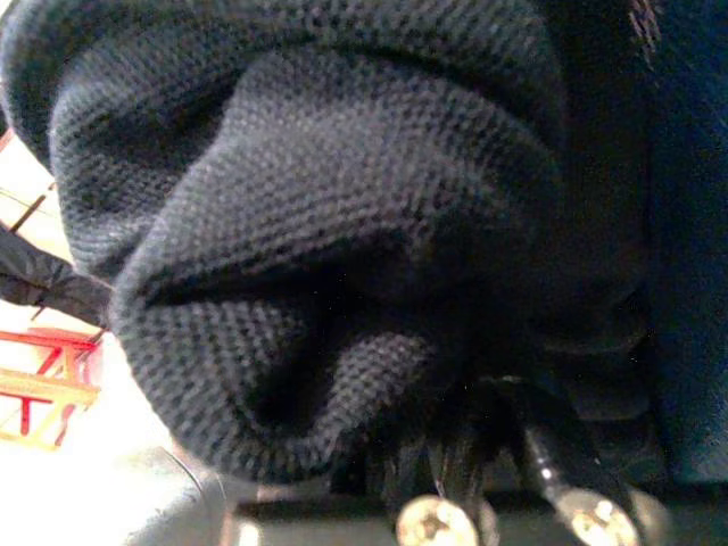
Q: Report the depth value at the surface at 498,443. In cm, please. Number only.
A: 6
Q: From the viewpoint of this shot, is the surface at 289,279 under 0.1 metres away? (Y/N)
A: Y
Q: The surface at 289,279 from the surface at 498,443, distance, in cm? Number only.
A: 4
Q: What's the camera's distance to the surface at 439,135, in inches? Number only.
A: 2
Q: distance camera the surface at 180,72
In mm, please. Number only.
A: 52
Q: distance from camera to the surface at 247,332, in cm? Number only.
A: 5
